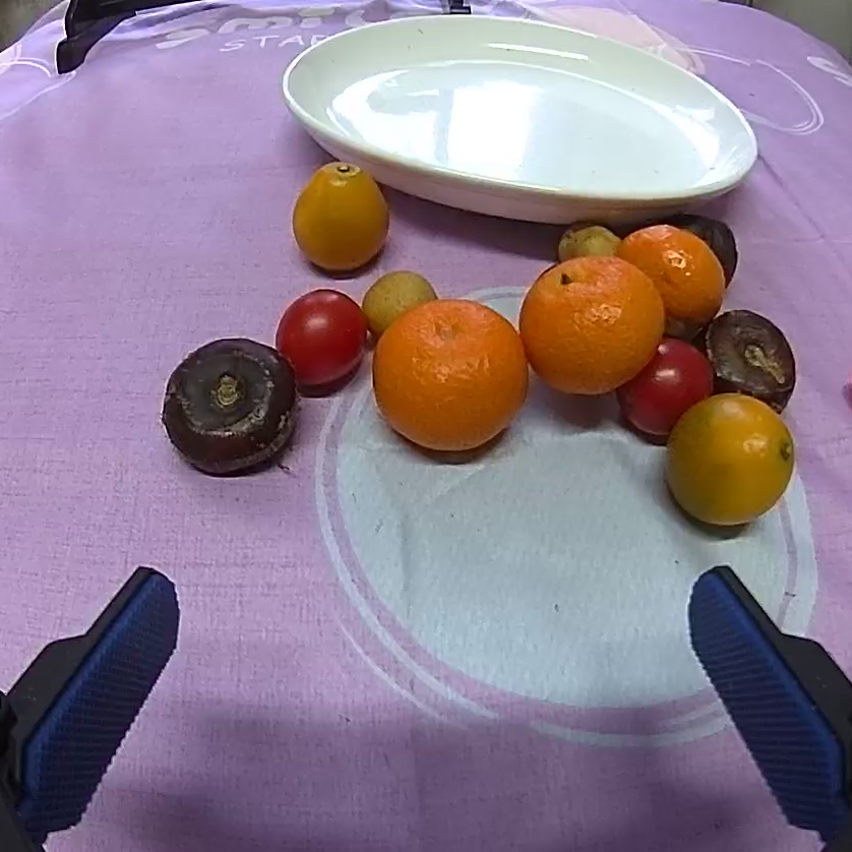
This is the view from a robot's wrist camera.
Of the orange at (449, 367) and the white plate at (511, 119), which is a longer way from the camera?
The white plate is further.

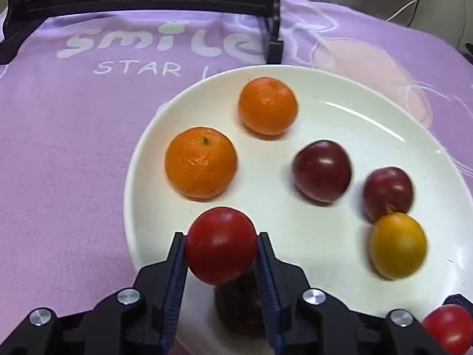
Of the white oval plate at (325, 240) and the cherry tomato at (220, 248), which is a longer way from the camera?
The white oval plate is further.

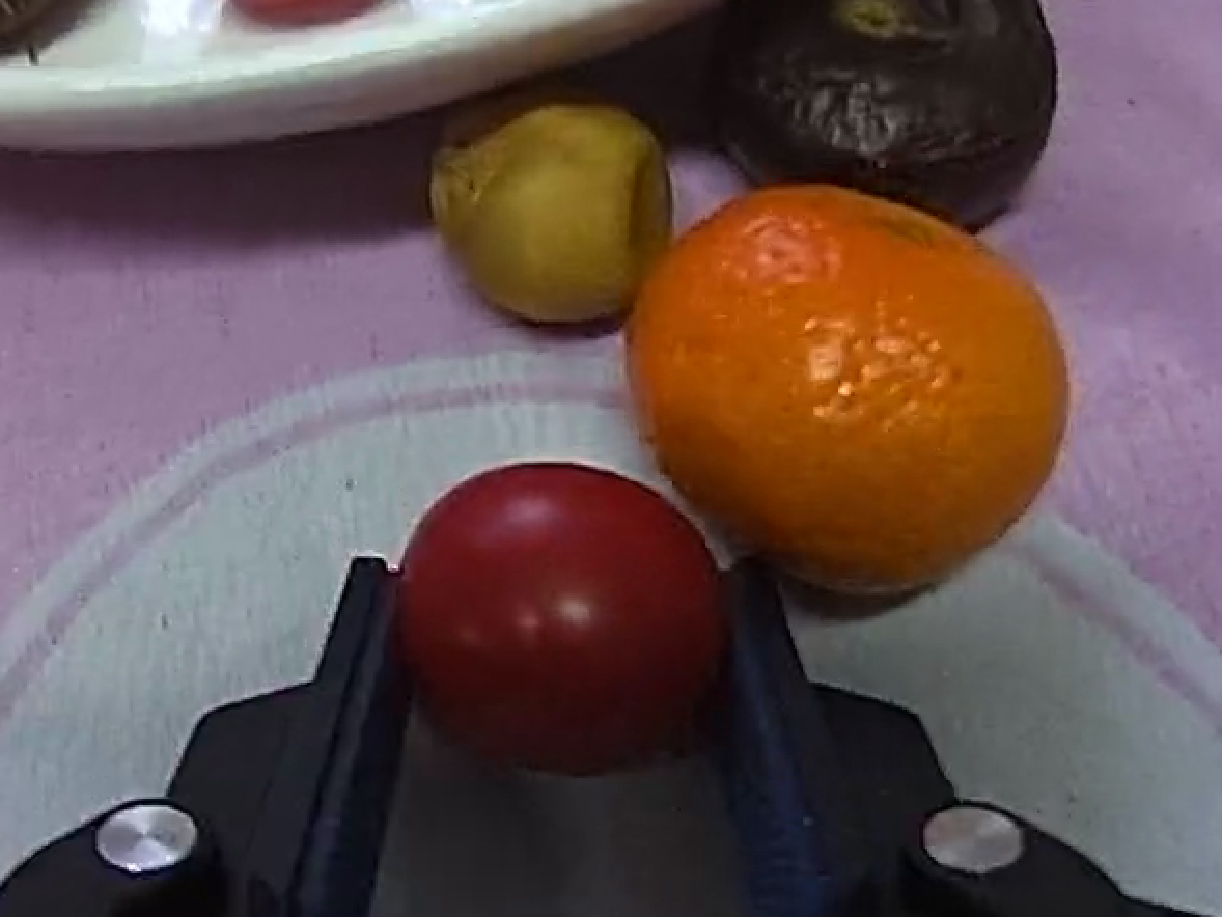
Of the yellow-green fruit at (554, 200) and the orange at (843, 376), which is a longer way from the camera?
The yellow-green fruit is further.

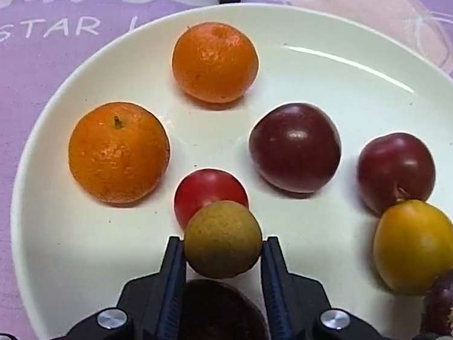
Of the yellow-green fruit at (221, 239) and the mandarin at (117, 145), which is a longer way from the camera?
The mandarin is further.

